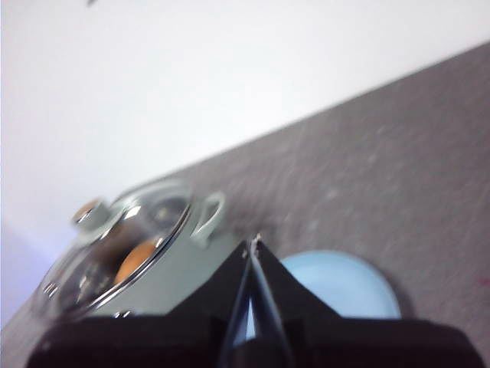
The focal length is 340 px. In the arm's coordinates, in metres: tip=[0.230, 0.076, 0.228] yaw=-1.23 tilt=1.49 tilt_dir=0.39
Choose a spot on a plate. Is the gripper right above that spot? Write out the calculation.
Plate: pixel (336, 283)
Going straight down, the gripper lands: below the image
Error right in the image ≈ -0.001 m
Error up in the image ≈ 0.177 m
Image right, in the arm's axes = (cos(yaw), sin(yaw)) = (cos(-1.23), sin(-1.23)) = (0.334, -0.942)
Image up, in the arm's axes = (-sin(yaw), cos(yaw)) = (0.942, 0.334)
Move = error right × image right + error up × image up = -0.001 × (0.334, -0.942) + 0.177 × (0.942, 0.334) = (0.166, 0.060) m
Target = tip + move = (0.230, 0.076) + (0.166, 0.060) = (0.396, 0.136) m
Distance to move = √(0.166² + 0.060²) = 0.177 m
Lined up (within 0.02 m)? 0.177 ≥ 0.02, so no
